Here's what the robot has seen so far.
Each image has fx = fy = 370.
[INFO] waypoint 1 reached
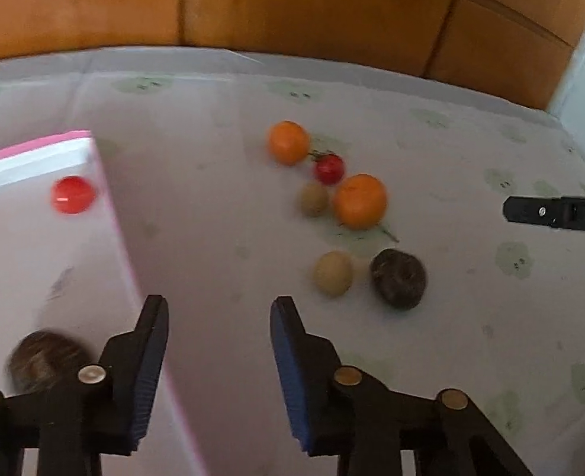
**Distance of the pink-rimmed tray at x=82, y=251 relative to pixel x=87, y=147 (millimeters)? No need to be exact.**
81 mm

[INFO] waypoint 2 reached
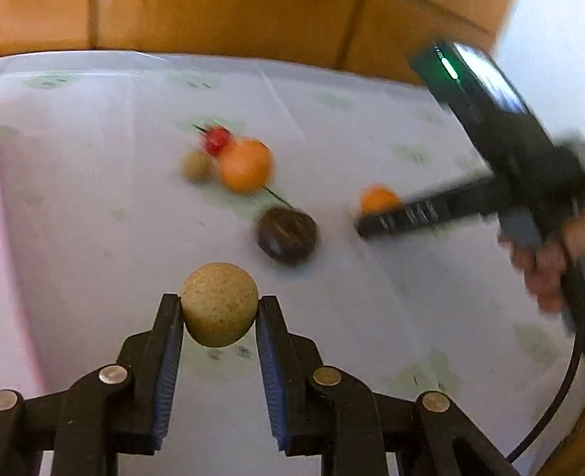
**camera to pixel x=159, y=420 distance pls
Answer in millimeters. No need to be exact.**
72 mm

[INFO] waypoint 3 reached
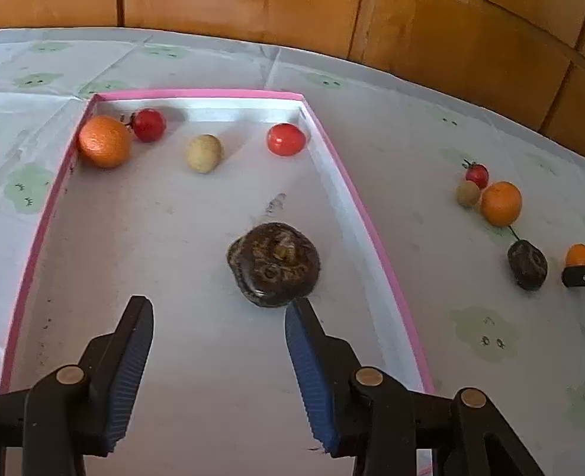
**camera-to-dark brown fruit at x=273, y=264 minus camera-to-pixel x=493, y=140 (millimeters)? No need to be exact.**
-241 mm

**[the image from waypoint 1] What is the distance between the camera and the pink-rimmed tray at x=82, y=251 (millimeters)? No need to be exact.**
201 mm

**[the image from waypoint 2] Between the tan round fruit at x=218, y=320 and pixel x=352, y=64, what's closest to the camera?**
The tan round fruit at x=218, y=320

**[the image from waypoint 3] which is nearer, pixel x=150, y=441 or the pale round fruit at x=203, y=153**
Pixel x=150, y=441

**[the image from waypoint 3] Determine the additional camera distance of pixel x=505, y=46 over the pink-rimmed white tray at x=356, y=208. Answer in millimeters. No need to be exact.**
217 mm

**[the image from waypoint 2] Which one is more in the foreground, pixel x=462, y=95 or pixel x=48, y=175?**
Pixel x=462, y=95

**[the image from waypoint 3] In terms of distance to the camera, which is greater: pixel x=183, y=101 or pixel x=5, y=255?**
Pixel x=183, y=101

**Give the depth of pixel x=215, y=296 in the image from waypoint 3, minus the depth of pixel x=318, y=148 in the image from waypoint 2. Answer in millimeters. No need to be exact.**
-156 mm

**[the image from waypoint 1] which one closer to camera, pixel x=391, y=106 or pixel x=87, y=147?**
Pixel x=87, y=147

